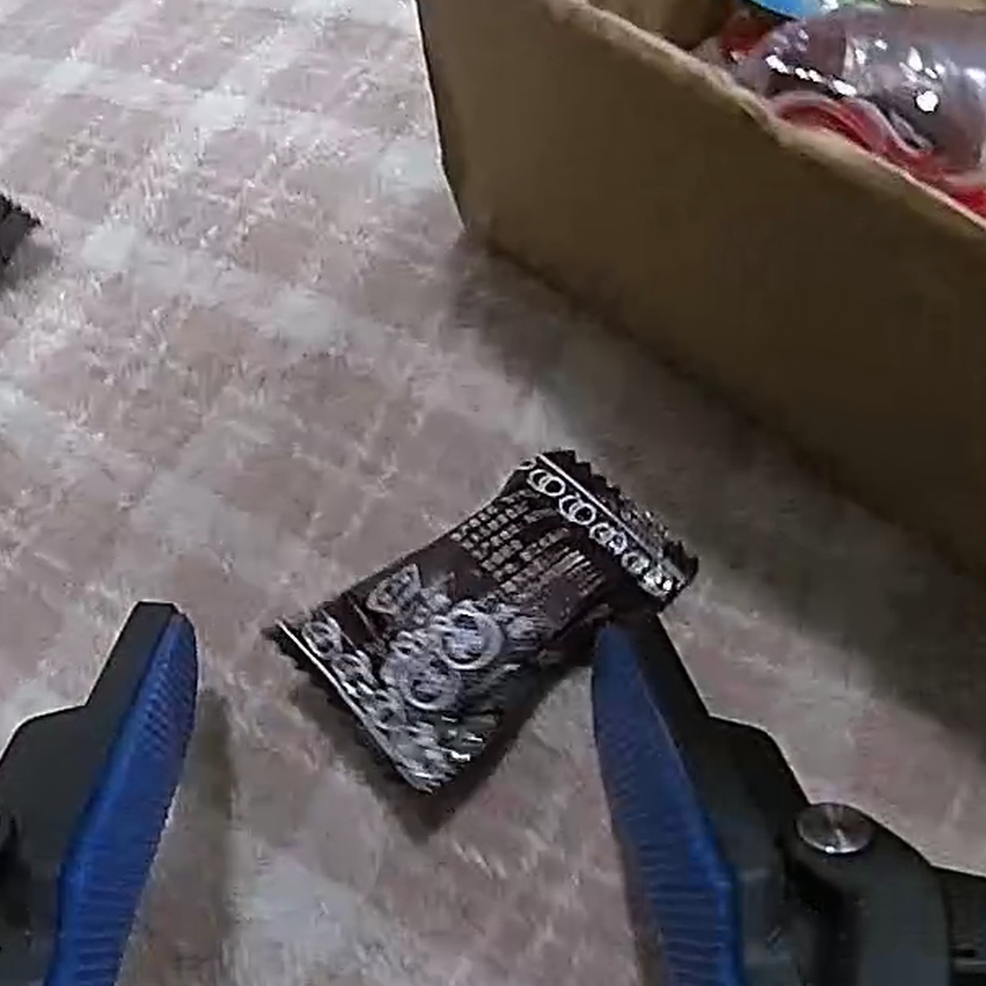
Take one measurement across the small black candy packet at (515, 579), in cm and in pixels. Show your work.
Actual span ≈ 4.7 cm
Edge pixels: (351, 717), (621, 491)
Apparent span = √((621 - 351)² + (717 - 491)²) = 352 px
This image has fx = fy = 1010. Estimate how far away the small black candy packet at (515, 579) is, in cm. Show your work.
Distance from the camera = focal length × actual span / apparent span = 1010 × 4.7 / 352 = 13.5 cm
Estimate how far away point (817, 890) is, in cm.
6.9
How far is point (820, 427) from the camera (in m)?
0.122
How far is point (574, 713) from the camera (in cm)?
12.3
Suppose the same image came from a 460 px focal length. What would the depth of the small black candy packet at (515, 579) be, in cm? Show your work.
Distance from the camera = focal length × actual span / apparent span = 460 × 4.7 / 352 = 6.1 cm
